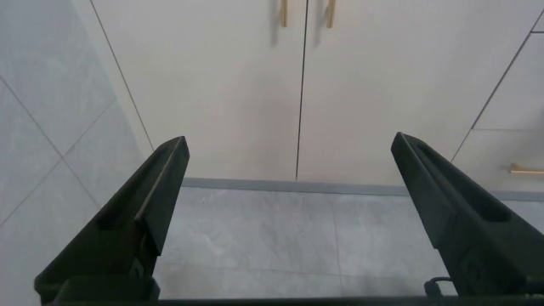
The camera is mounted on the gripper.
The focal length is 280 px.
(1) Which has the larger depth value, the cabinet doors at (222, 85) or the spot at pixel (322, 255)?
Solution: spot at pixel (322, 255)
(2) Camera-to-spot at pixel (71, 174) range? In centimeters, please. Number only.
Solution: 50.3
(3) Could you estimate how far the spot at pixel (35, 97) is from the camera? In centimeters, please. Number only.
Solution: 42.4
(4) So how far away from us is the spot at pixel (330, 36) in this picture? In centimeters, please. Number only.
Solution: 50.6
